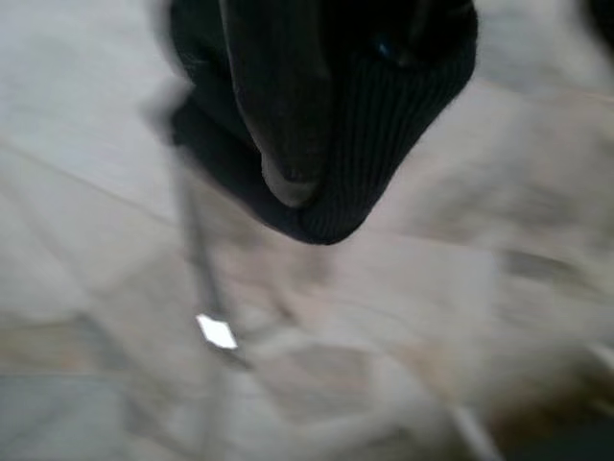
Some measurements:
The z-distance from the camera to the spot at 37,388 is 82 cm.
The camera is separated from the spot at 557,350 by 94 cm.
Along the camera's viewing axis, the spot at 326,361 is 86 cm out.
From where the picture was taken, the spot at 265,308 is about 79 cm away.
